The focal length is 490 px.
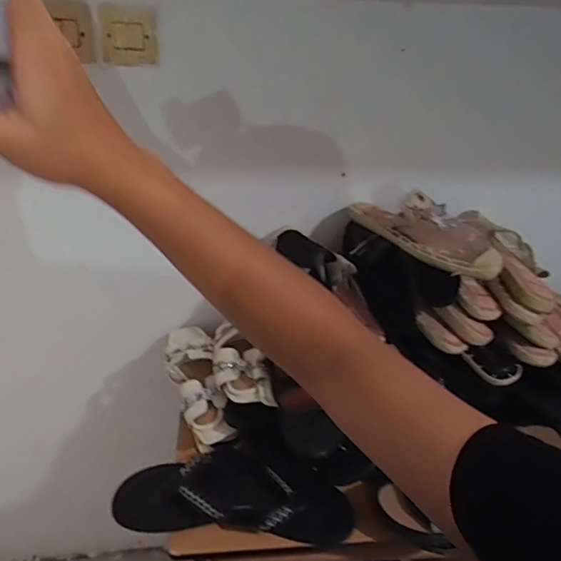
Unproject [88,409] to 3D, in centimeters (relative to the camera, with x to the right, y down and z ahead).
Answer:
(-44.3, 29.6, 113.4)

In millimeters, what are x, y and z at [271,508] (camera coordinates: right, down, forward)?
(-13, 336, 725)

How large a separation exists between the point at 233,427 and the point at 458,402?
1.742 ft

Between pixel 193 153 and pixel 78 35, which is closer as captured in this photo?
pixel 78 35

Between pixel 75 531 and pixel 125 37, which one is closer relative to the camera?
pixel 125 37

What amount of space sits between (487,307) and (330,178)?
1.132ft

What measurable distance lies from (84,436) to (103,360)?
264 mm

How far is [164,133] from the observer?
77.2cm

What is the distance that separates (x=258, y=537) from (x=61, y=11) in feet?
2.586

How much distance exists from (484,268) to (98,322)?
0.734 m

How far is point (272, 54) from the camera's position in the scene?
2.524 ft

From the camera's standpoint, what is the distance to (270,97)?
0.819 metres

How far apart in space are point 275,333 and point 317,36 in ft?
1.725

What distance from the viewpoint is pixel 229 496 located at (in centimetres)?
74.4

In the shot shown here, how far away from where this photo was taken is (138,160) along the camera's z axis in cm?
30.5

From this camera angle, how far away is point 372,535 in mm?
727

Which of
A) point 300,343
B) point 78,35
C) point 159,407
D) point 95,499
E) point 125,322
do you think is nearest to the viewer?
point 300,343

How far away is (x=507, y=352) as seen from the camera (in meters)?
0.770

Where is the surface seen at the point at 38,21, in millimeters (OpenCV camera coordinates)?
(-127, -136, 258)

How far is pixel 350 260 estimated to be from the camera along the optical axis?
814 millimetres

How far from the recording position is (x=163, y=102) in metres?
0.739

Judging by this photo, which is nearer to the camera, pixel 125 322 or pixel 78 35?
pixel 78 35

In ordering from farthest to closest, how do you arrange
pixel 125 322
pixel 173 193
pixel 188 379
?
pixel 125 322 → pixel 188 379 → pixel 173 193
